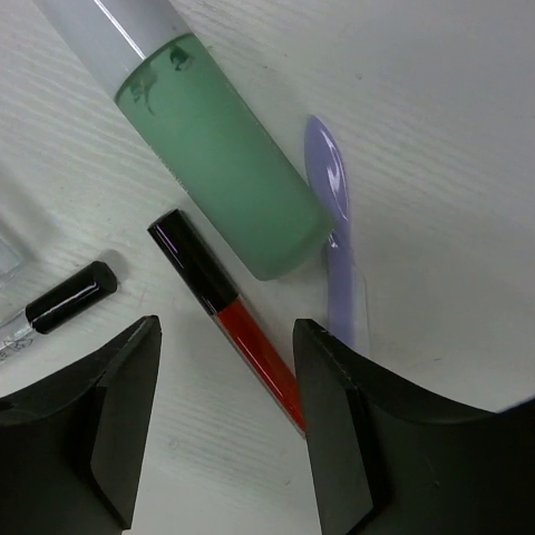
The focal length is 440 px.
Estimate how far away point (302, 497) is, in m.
0.193
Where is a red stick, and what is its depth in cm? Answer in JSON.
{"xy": [240, 340], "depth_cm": 16.0}
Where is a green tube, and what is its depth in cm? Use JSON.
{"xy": [217, 185], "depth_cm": 12.5}
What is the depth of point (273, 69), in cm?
13.9
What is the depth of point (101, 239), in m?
0.163
